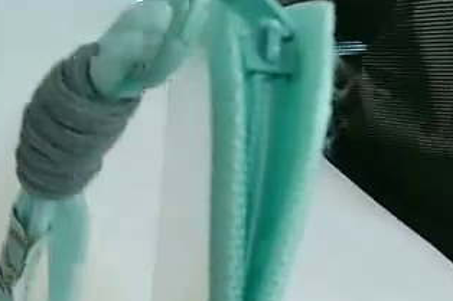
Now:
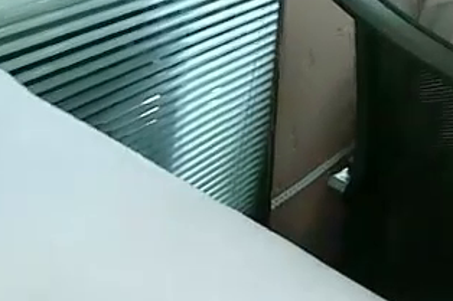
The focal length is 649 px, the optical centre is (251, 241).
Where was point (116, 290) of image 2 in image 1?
[19, 58]
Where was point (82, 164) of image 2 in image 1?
out of view
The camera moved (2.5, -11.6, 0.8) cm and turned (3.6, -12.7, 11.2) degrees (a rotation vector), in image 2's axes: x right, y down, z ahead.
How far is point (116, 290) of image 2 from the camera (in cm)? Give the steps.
In image 1: (19, 58)
Lens distortion: small
With the camera's turn undone = (19, 58) rotated by (-3.6, 12.7, -11.2) degrees = (148, 142)
Shift in y = 142 - 290 = -148 px
Pixels from centre = 142 - 241 = -99 px
Depth = (focal length * move down - pixels from centre * move ahead) / shift = (649 * (-11.6) - (-99) * 0.8) / (-148) = (-7528.4 - (-79.2)) / (-148) = -7449.2 / (-148) = 50.3 cm
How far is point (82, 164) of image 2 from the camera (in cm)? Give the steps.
In image 1: out of view, so can't triangulate
Depth by eye ≈ 60.8 cm
